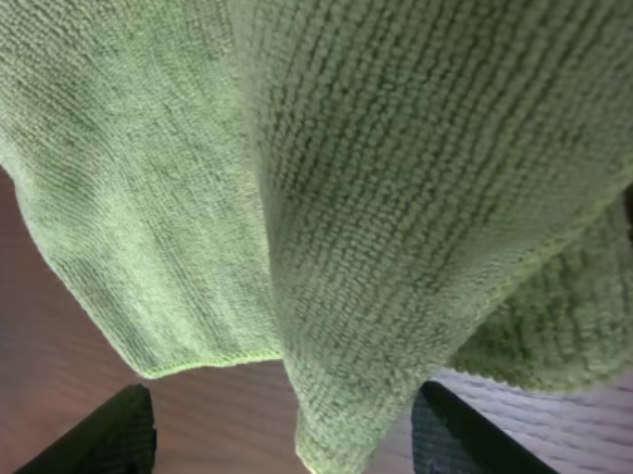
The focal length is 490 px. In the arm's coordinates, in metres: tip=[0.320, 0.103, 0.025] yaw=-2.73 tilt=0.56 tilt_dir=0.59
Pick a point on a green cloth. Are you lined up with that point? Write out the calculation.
Green cloth: pixel (322, 161)
Spot straight below the gripper: (290, 403)
Gap right in the image ≈ 0.002 m
Gap up in the image ≈ 0.050 m
Image right, in the arm's axes = (cos(yaw), sin(yaw)) = (cos(-2.73), sin(-2.73)) = (-0.916, -0.400)
Image up, in the arm's axes = (-sin(yaw), cos(yaw)) = (0.400, -0.916)
Move = gap right × image right + gap up × image up = 0.002 × (-0.916, -0.400) + 0.050 × (0.400, -0.916) = (0.018, -0.047) m
Target = tip + move = (0.320, 0.103) + (0.018, -0.047) = (0.338, 0.056) m
Distance to move = √(0.018² + (-0.047)²) = 0.050 m
Lined up (within 0.02 m)? 0.050 ≥ 0.02, so no
